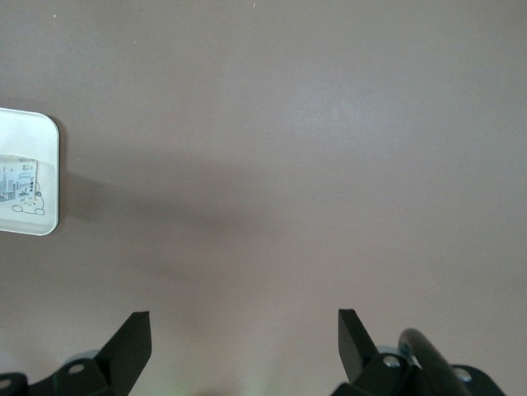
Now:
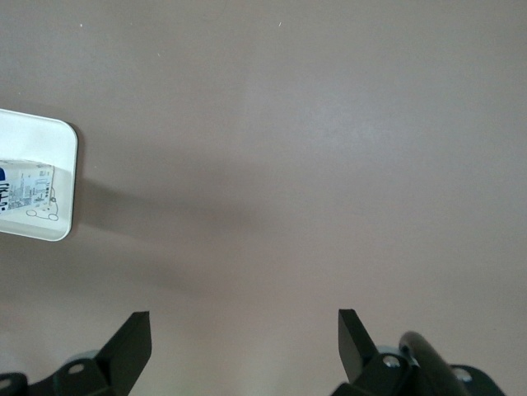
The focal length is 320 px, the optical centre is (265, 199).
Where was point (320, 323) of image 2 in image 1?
[312, 304]
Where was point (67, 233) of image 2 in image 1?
[54, 227]
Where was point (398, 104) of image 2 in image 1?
[376, 81]
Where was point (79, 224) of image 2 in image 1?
[66, 218]
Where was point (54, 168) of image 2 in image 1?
[38, 162]
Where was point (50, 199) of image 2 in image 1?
[35, 193]
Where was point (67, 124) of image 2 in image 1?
[47, 117]
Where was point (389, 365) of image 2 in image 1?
on the gripper
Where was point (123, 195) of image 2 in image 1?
[109, 186]
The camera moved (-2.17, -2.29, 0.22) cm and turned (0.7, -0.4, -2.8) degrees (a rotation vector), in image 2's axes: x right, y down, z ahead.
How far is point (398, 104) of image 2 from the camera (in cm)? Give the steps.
Same point in image 1: (376, 81)
Lens distortion: small
Corrected for the turn = (376, 81) rotated by (-0.7, 0.4, 2.8) degrees = (384, 91)
Shift in x = 384 - 398 = -14 px
Pixels from centre = 384 - 265 = 119 px
Depth = (focal length · move right - pixels from centre · move ahead) / shift = (320 · (-2.17) - 119 · 0.22) / (-14) = (-694.4 - 26.18) / (-14) = -720.58 / (-14) = 51.5 cm
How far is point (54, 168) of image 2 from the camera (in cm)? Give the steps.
Same point in image 1: (38, 162)
Lens distortion: small
Corrected for the turn = (38, 162) rotated by (-0.7, 0.4, 2.8) degrees = (44, 155)
Shift in y = 155 - 168 = -13 px
Pixels from centre = 155 - 199 = -44 px
Depth = (focal length · move down - pixels from centre · move ahead) / shift = (320 · (-2.29) - (-44) · 0.22) / (-13) = (-732.8 - (-9.68)) / (-13) = -723.12 / (-13) = 55.6 cm
